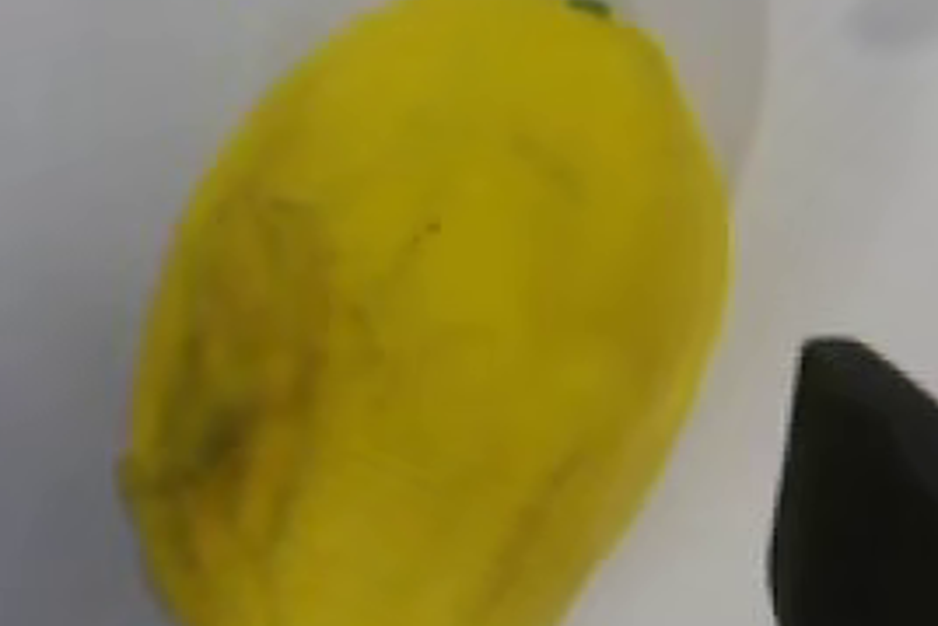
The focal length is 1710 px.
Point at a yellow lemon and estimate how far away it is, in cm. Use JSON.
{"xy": [435, 316], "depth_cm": 13.6}
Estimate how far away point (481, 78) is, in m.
0.14
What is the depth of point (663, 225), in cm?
14.2
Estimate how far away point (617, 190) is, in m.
0.14
